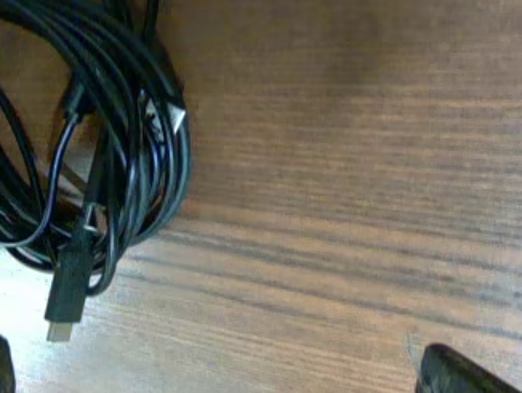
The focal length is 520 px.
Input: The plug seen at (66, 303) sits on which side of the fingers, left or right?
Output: The plug seen at (66, 303)? left.
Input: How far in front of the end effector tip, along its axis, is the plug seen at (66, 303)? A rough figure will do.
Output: Approximately 7cm.
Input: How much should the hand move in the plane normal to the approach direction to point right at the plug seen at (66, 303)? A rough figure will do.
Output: It's 5cm to the left and 4cm down.
